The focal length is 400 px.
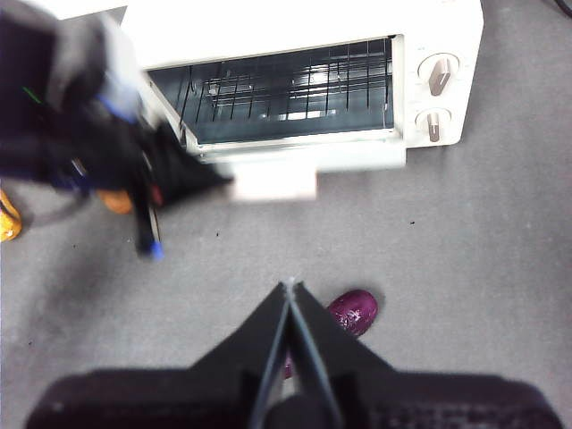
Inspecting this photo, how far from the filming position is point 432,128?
44.3 cm

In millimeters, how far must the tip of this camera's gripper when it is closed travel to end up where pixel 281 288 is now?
8

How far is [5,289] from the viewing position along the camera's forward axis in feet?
1.846

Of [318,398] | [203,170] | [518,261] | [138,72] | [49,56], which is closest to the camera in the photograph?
[318,398]

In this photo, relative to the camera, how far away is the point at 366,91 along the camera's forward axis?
0.535 meters

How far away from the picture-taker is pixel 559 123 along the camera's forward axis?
0.496 metres

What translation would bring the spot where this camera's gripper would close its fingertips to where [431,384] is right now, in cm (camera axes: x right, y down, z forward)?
(1.8, -0.6, -6.7)

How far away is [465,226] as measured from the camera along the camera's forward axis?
466 millimetres

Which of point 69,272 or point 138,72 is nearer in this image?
point 138,72

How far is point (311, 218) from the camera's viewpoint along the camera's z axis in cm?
51.1

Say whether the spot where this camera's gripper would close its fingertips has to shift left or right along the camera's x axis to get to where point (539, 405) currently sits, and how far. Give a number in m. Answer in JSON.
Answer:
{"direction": "right", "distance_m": 0.032}

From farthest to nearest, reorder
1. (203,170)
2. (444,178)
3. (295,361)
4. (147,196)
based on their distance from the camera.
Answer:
(444,178) > (203,170) > (147,196) > (295,361)

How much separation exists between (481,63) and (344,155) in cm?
24.4

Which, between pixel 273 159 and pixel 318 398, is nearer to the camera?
pixel 318 398

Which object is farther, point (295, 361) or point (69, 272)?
point (69, 272)

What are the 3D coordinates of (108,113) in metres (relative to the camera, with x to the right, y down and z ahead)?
(-0.134, -0.072, 0.295)

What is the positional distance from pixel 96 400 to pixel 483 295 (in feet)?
1.457

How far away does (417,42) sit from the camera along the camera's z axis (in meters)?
0.354

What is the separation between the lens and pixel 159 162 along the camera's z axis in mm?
331

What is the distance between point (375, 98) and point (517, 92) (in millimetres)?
185

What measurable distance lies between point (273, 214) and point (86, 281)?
267 millimetres

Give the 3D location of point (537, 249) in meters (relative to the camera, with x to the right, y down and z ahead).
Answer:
(0.264, 0.040, 0.438)

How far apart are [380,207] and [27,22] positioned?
0.386 m

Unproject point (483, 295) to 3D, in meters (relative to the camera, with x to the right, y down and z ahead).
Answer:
(0.202, 0.087, 0.429)

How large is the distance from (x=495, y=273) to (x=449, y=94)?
19.7 cm

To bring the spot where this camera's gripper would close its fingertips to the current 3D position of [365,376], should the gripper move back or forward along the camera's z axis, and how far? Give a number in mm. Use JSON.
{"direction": "back", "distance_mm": 66}

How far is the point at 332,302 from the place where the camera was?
42.5 cm
